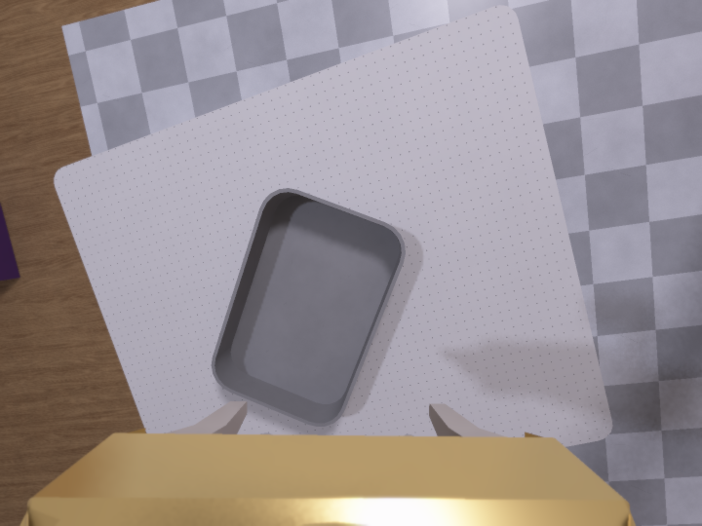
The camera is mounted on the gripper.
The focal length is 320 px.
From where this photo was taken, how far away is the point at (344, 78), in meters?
About 0.302 m.

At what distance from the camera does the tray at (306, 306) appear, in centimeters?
Depth: 33.0 cm.

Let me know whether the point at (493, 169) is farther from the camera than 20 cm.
yes

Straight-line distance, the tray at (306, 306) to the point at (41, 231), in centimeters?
About 162.5 cm apart.

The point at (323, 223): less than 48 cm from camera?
yes

